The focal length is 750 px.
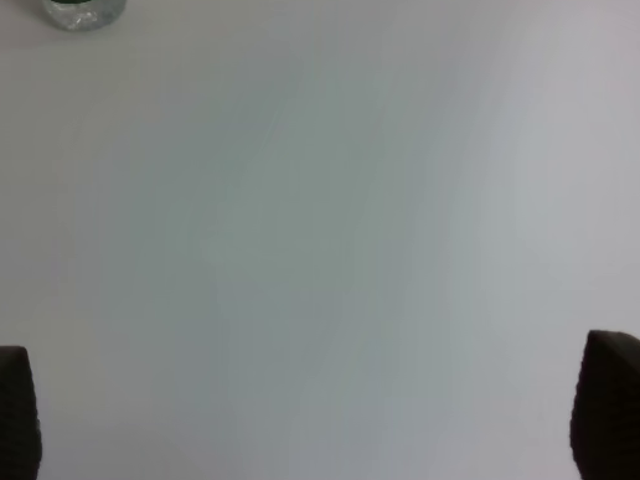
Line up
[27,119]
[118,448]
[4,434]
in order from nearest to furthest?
[4,434] < [118,448] < [27,119]

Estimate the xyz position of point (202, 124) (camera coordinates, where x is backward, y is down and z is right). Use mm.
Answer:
(-434, -67, -68)

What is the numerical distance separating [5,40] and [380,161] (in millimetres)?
262

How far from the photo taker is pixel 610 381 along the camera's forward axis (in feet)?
0.369

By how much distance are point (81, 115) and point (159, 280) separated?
0.132 metres

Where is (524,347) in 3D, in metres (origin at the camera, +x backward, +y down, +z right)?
(-0.350, 0.049, 0.092)

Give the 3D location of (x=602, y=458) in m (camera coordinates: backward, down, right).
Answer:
(-0.116, 0.032, 0.042)

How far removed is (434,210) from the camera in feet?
1.291

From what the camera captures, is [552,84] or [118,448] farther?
[552,84]

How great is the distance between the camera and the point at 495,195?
401 millimetres

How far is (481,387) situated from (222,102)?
0.222 meters

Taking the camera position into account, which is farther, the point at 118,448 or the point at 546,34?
the point at 546,34

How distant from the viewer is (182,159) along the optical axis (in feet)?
1.375

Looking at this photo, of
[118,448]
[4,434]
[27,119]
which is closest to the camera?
[4,434]

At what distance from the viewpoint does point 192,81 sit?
457mm

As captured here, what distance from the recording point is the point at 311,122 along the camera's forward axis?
432 mm

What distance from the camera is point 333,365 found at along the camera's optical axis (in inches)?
13.45

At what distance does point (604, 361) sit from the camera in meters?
0.115

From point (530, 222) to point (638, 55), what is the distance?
15.7cm

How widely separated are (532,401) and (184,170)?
214 millimetres

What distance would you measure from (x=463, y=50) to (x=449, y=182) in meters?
0.109

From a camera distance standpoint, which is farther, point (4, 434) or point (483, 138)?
point (483, 138)

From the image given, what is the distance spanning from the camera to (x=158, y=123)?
17.17 inches
